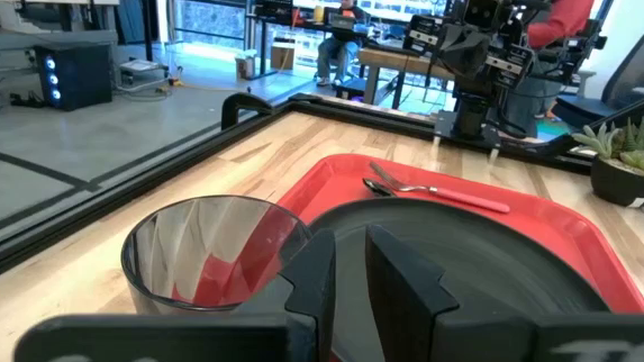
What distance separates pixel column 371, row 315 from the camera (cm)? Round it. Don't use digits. twenty-nine centimetres
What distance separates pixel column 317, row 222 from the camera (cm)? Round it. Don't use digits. thirty-five centimetres
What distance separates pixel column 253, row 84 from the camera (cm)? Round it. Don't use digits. four hundred centimetres
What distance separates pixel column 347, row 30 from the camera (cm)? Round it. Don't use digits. three hundred seventy centimetres
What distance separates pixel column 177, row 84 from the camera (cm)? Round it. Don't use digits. three hundred eighty-one centimetres
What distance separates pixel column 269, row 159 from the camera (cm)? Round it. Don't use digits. fifty-five centimetres
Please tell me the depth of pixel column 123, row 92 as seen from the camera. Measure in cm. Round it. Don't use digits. three hundred thirty-nine centimetres
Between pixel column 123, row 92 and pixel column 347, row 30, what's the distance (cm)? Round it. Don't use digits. two hundred twenty-eight centimetres
